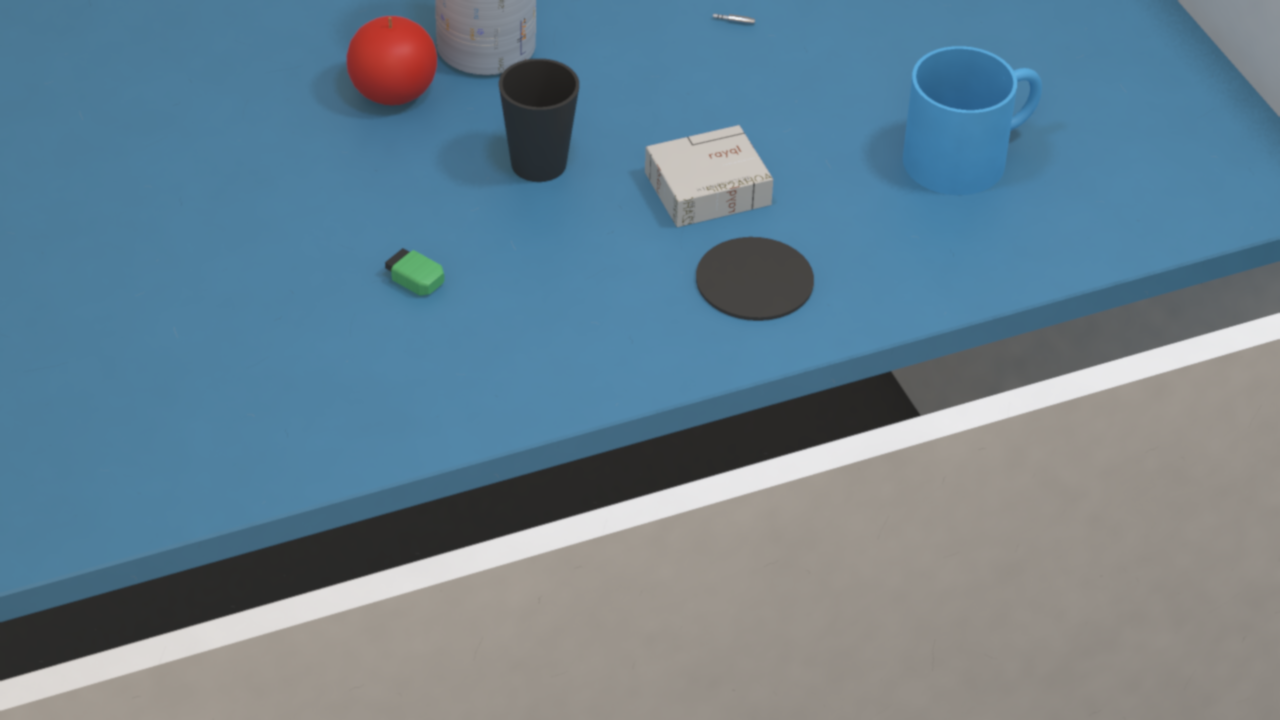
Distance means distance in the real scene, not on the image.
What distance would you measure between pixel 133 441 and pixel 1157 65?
94.8 cm

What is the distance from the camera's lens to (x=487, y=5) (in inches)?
96.61

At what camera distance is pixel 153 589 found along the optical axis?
10.498ft

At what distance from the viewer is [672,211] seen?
93.80 inches

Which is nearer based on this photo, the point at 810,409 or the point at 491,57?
the point at 491,57

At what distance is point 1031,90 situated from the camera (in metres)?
2.437

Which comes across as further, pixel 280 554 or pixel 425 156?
pixel 280 554

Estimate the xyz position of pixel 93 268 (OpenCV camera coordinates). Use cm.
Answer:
(-43.1, -7.2, 232.9)

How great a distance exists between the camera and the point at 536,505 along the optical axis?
3.303 meters

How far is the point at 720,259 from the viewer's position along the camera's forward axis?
7.712ft

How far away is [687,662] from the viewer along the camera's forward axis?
1.837m

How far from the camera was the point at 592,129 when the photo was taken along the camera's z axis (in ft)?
8.093

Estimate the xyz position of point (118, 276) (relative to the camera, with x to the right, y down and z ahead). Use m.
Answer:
(-0.410, -0.066, 2.324)

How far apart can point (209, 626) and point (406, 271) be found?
68.9 centimetres

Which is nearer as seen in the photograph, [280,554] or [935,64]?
[935,64]

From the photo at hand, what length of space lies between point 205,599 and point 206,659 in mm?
1556

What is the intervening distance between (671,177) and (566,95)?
111 mm

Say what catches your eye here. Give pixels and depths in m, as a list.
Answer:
- coaster (754, 278): 2.336 m
- mug (963, 118): 2.363 m
